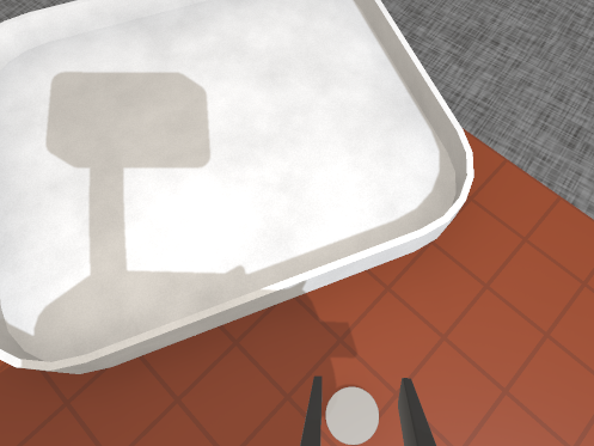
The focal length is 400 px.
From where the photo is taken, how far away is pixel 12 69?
26.8cm

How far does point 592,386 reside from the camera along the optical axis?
0.168 m

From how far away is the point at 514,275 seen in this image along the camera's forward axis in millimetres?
192

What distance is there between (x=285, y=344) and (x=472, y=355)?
0.089 metres

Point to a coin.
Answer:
[351,415]

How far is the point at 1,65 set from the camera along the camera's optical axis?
268mm

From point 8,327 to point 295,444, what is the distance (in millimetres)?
146

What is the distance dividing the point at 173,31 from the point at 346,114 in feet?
0.426

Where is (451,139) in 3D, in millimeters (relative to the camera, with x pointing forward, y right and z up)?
(214, 85, 45)

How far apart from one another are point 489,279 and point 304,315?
0.095 metres

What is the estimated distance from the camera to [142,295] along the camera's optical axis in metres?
0.199

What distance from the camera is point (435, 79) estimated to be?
250mm

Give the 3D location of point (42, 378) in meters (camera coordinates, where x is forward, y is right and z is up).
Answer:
(0.189, -0.116, -0.072)

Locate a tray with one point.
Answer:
(189, 158)

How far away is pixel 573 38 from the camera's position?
10.16 inches

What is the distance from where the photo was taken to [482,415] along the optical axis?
16.7cm
